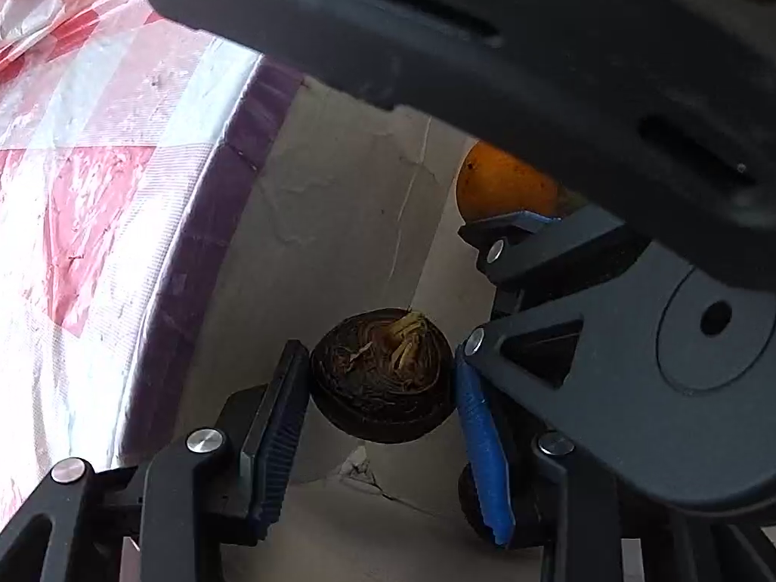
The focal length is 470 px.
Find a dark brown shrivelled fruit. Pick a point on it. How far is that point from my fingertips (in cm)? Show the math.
Where the fingertips would meet: at (383, 362), depth ~ 13.1 cm
Dark brown shrivelled fruit: at (381, 374), depth ~ 11.2 cm
Ahead = object depth - fingertip depth = 11.2 - 13.1 = -1.9 cm
Right of the fingertips ~ 0.0 cm
Down from the fingertips ~ -0.2 cm
Total distance = sqrt(ahead**2 + right**2 + down**2) = sqrt((-1.9)**2 + 0.0**2 + (-0.2)**2) = 1.9 cm
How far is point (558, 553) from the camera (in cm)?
5.3
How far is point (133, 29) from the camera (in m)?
0.155
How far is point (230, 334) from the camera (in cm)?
10.2
